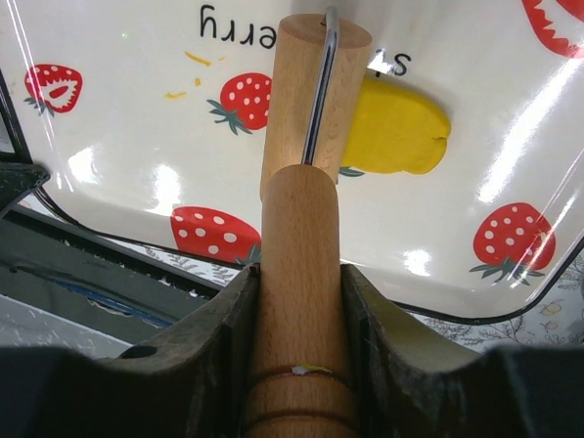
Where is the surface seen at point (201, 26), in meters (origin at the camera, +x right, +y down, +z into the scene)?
(-0.047, -0.098, 0.217)

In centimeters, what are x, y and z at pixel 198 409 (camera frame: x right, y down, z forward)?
(-1.5, 3.0, 6.8)

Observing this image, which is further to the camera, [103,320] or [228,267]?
[103,320]

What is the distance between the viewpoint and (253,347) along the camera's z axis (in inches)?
4.54

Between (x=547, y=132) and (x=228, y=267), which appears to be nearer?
(x=547, y=132)

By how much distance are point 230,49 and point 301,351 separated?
0.171m

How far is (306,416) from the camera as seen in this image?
95 mm

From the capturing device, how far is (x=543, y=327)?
0.999ft

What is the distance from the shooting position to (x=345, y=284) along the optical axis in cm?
12.7

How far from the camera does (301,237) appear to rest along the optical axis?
0.136 m

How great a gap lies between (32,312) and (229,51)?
1.225ft

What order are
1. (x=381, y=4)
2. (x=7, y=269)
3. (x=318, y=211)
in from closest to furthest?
(x=318, y=211), (x=381, y=4), (x=7, y=269)

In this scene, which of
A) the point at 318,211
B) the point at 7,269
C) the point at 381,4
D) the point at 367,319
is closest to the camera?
the point at 367,319

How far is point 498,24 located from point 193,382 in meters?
0.198

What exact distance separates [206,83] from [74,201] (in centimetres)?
15.7

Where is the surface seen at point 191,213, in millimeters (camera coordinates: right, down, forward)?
(-72, -4, 304)

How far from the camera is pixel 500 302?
0.969 ft

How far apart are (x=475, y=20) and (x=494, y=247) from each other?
142 millimetres

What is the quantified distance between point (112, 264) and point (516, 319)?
1.065 ft

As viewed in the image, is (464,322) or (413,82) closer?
(413,82)

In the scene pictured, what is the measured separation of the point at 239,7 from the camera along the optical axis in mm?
206

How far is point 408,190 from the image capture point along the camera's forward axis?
0.830 ft

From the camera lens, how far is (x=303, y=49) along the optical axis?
6.41 inches
